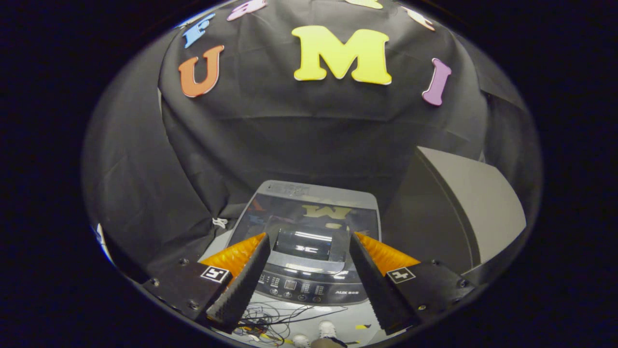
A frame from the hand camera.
What's the range from the camera to the surface at (246, 177)?
A) 275 millimeters
B) 526 millimeters

B) 526 millimeters

Is the surface at (292, 82) or the surface at (358, 140) the nearer one?
A) the surface at (292, 82)
B) the surface at (358, 140)

A) the surface at (292, 82)

depth from camera for the surface at (187, 146)
A) 258 millimeters
B) 431 millimeters

B) 431 millimeters

Which one is farther, camera-wise: the surface at (222, 258) or the surface at (197, 103)?
A) the surface at (222, 258)
B) the surface at (197, 103)

B) the surface at (197, 103)

what depth is the surface at (195, 110) at
A) 340 millimeters
B) 187 millimeters
C) 618 millimeters

A) 340 millimeters

